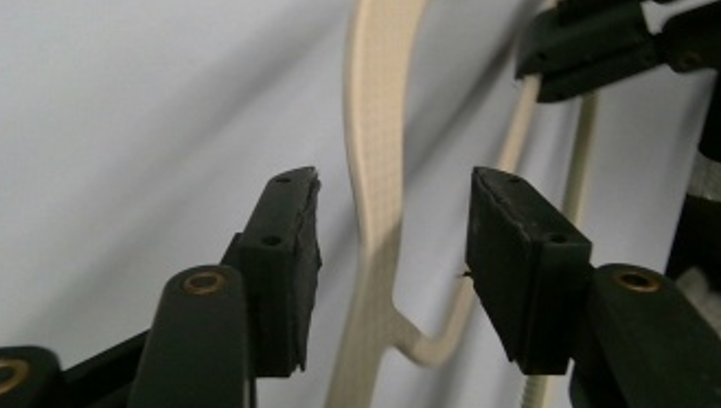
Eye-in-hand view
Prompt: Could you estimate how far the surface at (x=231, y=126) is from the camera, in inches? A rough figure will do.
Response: approximately 7 inches

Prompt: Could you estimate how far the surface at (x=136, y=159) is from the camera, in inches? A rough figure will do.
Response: approximately 6 inches

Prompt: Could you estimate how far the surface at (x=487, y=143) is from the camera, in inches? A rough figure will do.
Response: approximately 9 inches

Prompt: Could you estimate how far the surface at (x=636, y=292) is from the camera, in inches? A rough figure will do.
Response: approximately 3 inches

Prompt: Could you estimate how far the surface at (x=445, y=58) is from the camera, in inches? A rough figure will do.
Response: approximately 9 inches

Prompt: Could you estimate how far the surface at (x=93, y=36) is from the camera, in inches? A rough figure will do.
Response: approximately 7 inches

